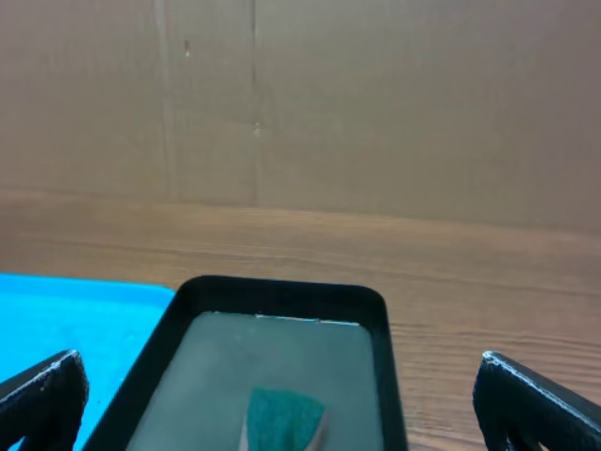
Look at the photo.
Operator check: the tray near (322, 302) left or right of TCP?
a) left
b) right
b
Where does the green sponge near (286, 415) sit relative to the end effector, in its frame, along all three axes?
a) 0 centimetres to the right / 17 centimetres up / 13 centimetres forward
b) 0 centimetres to the right / 17 centimetres down / 13 centimetres forward
b
how far is the tray near (322, 302) in front of gripper along the direction its pointing
a) 42 centimetres
b) 120 centimetres
c) 25 centimetres
d) 71 centimetres
c
